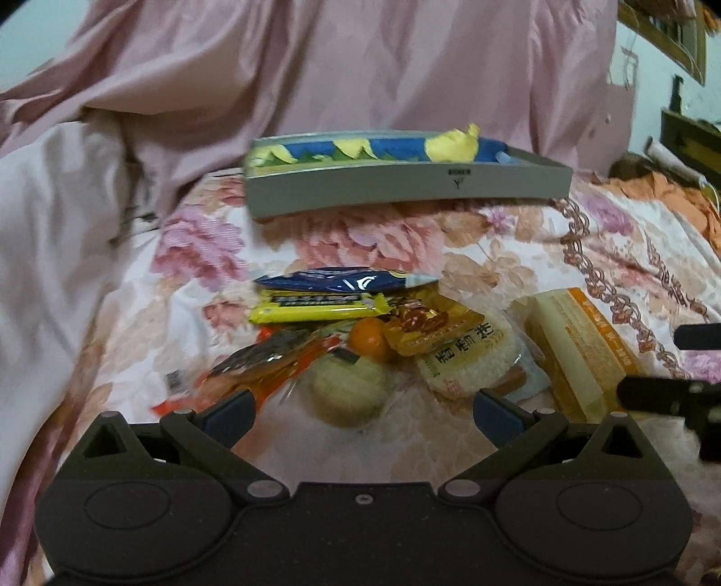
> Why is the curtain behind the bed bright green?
The curtain isn't green; it is a dusty pink.
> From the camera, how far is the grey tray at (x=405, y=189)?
about 27cm
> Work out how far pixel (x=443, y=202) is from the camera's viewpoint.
about 32cm
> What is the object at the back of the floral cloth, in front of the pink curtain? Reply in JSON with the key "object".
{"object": "grey tray"}
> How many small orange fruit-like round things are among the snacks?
There is one small orange round thing among the snacks.
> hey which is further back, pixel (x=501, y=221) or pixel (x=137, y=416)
pixel (x=501, y=221)
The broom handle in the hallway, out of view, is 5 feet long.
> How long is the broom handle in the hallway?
5 feet long
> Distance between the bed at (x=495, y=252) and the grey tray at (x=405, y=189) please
about 14cm
